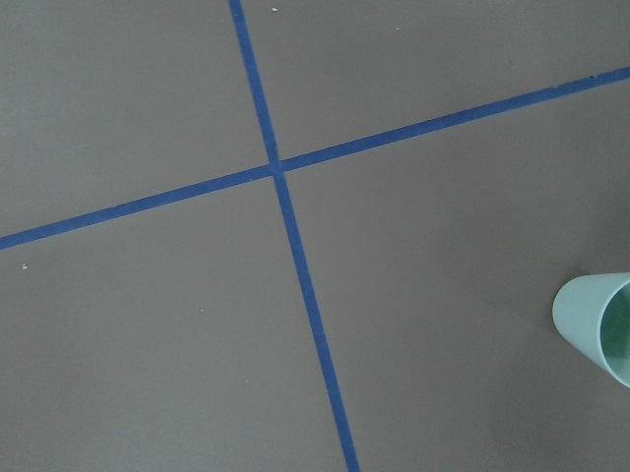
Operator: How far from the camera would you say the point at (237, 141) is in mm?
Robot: 377 mm
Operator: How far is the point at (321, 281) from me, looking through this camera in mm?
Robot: 374 mm
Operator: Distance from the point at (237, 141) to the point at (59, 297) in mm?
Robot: 199 mm
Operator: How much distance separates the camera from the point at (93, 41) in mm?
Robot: 381 mm
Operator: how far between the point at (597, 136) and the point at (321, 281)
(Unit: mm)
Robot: 250 mm
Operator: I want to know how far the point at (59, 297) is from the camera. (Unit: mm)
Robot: 383 mm
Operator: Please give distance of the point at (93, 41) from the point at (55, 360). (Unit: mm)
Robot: 269 mm
